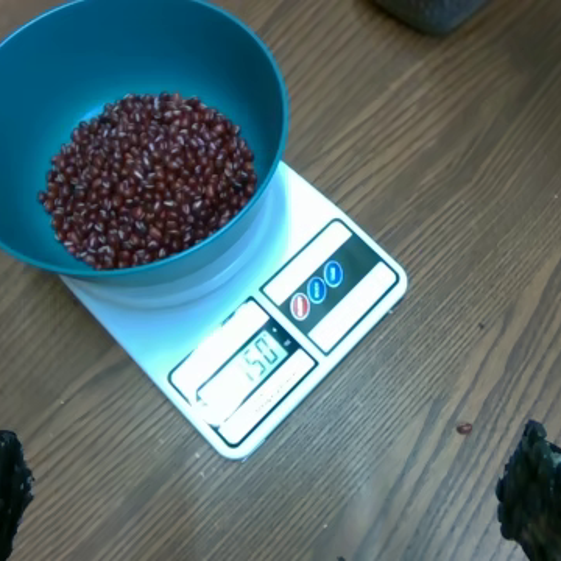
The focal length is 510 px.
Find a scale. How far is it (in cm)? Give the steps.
Location: (236, 334)
Edges: (148, 373), (333, 205)
Span in the image = √((333 - 148)² + (373 - 205)²) = 250 px
Physical span ≈ 15.0 cm
Distance from the camera = focal length × physical span / span in the image = 510 × 15.0 / 250 = 30.6 cm
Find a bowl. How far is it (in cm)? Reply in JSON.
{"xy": [105, 49], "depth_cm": 29.7}
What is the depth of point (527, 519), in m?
0.090
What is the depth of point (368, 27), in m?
0.397
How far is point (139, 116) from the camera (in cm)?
30.7
